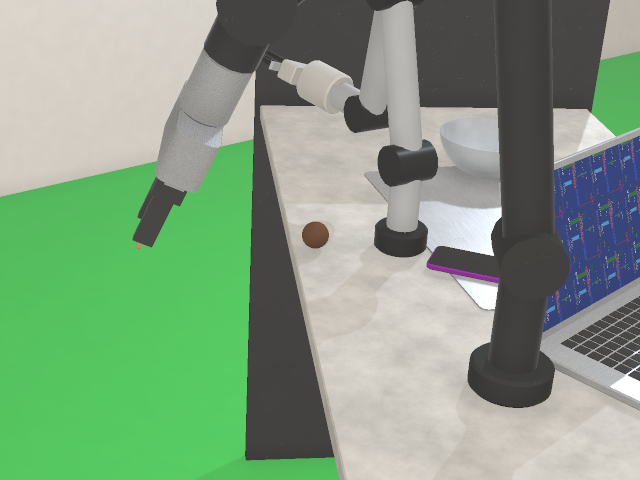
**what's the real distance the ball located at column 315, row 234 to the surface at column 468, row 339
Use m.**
about 0.3 metres

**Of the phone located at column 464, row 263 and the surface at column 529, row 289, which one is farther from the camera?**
the phone located at column 464, row 263

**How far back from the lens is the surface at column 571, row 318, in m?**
about 1.4 metres

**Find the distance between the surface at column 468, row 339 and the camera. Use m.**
about 1.4 metres

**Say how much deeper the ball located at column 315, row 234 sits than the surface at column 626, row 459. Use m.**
about 0.4 metres

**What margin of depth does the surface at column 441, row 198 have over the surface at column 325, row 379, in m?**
about 0.5 metres

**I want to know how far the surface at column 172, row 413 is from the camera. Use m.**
about 2.7 metres

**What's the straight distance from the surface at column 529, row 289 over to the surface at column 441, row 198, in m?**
about 0.6 metres

